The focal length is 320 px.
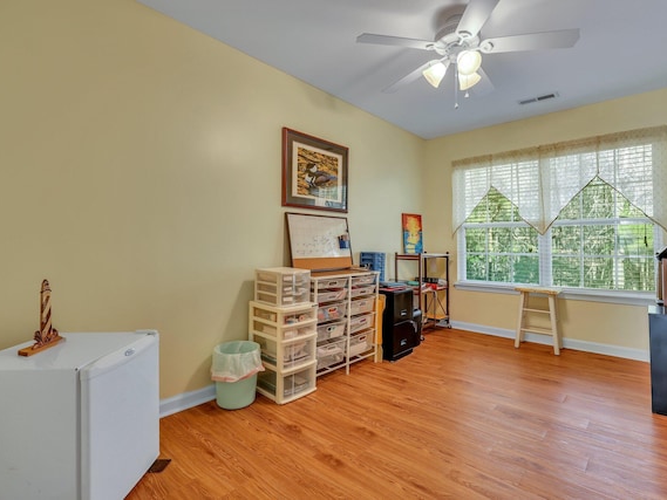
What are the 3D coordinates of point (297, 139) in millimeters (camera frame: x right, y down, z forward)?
(-317, -977, 2827)

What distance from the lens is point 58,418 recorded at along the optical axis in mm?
1212

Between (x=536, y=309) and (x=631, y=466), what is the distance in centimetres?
222

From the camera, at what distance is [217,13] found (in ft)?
6.72

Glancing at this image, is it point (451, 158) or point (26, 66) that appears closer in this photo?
point (26, 66)

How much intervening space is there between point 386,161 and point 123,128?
2.72 metres

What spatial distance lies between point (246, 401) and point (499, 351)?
2.61 meters

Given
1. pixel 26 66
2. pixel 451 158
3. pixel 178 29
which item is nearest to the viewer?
pixel 26 66

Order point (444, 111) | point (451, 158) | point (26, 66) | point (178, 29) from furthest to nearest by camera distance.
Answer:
point (451, 158)
point (444, 111)
point (178, 29)
point (26, 66)

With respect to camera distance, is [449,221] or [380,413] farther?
[449,221]

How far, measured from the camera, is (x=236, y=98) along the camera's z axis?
2.44 meters

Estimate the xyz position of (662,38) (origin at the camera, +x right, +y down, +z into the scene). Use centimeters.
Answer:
(230, -148, 214)

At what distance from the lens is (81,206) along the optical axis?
180 centimetres

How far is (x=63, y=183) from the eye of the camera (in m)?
1.74

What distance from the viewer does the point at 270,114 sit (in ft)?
8.70

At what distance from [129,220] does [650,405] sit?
12.0 ft

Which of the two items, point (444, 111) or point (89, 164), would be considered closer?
point (89, 164)

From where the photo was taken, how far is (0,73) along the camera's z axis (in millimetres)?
1580

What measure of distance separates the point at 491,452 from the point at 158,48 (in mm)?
3113

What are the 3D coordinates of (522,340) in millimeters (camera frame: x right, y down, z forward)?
(2212, 1055, 3647)

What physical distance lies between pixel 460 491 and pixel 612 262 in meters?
3.12

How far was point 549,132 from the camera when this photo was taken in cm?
350

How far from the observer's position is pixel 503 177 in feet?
12.6
